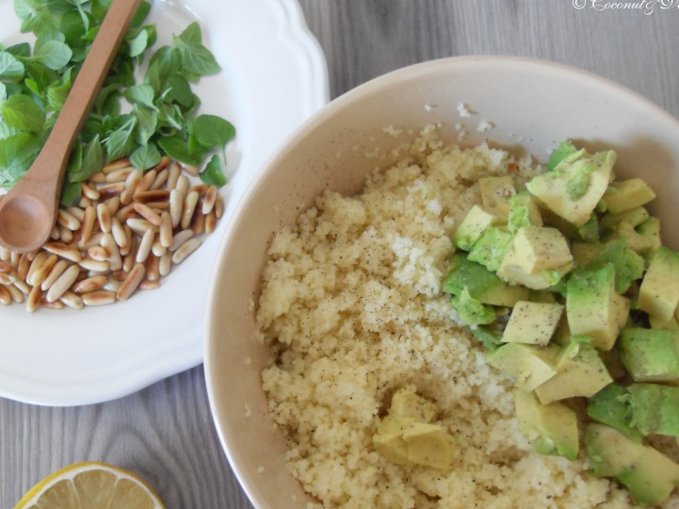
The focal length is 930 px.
how far away is the avocado chunk @ column 631, row 464 from the camera in this shot
Answer:
28.0 cm
Camera-wise, the spot at column 186, row 112 or the couscous @ column 422, row 347, which is closer?
Answer:
the couscous @ column 422, row 347
Which object, the spot at column 95, row 153 or the spot at column 647, row 375, has more distance to the camera?
Answer:
the spot at column 95, row 153
The spot at column 294, row 80 is how far from the camera?
Answer:
34.5 cm
